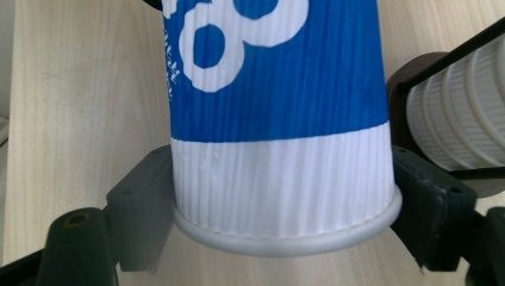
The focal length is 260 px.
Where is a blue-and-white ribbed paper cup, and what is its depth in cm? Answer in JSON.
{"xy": [286, 191], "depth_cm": 5.9}
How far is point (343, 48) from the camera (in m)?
0.06
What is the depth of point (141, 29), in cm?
18.0
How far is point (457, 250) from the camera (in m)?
0.07
